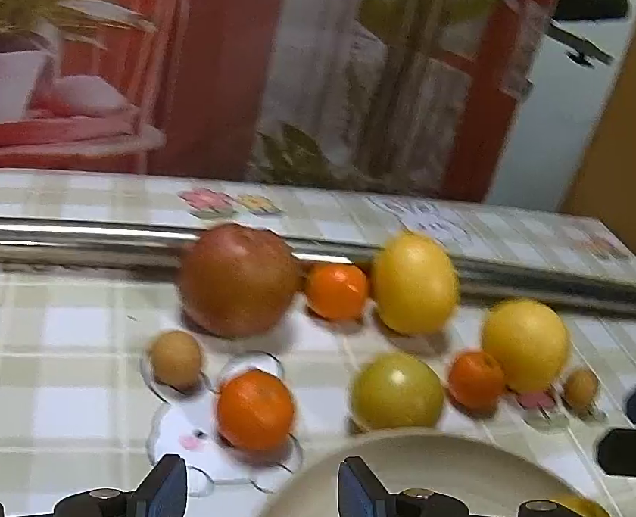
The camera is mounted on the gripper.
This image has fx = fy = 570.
how far is the spot at (x=381, y=191) from the spot at (x=215, y=451) in real life
[cm] Round it. Number only. 56
How far into the scene is the spot at (x=67, y=357), counting from the camera? [cm] Round it. Number only. 25
farther from camera: the spot at (x=381, y=191) or the spot at (x=215, y=451)? spot at (x=381, y=191)
I'm trying to figure out if the spot at (x=32, y=228) or the spot at (x=452, y=230) is closer to the camera. Which? spot at (x=32, y=228)
distance the spot at (x=32, y=228) and the spot at (x=67, y=357)
[cm] Round it. Number only. 9
